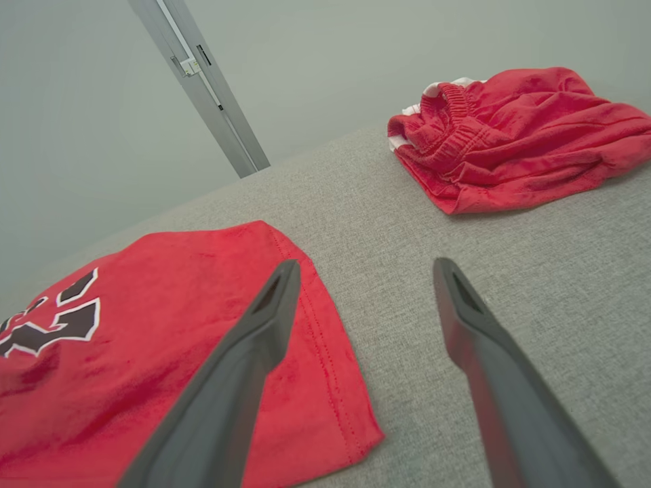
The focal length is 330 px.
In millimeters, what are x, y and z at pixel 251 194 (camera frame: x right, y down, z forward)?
(-77, -51, 356)

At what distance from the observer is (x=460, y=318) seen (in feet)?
0.268

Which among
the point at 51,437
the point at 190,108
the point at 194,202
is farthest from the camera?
the point at 190,108

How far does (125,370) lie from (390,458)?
0.141 m

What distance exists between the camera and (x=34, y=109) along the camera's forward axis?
574 millimetres

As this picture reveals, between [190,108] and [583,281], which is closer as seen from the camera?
[583,281]

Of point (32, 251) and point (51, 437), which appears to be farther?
point (32, 251)

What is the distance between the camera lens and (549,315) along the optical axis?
0.152m

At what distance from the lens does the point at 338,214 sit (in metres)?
0.267

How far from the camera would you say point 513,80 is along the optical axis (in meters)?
0.255

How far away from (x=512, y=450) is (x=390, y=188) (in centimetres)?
22.9

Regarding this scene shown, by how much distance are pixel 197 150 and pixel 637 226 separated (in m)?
0.660

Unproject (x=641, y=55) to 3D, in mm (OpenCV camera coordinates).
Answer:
(688, -413, 645)

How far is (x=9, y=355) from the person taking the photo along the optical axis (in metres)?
0.205

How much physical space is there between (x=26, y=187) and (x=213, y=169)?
344mm

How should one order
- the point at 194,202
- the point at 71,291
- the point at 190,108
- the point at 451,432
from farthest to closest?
the point at 190,108 > the point at 194,202 > the point at 71,291 > the point at 451,432

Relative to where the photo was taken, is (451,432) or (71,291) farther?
(71,291)

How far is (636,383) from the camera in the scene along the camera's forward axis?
12.2cm

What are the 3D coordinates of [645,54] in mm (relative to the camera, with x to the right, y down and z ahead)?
(700, -417, 645)

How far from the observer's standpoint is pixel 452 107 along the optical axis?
10.01 inches

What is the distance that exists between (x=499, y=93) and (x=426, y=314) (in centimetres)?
19.7

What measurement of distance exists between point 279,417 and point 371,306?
73 millimetres

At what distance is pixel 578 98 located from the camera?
220 mm
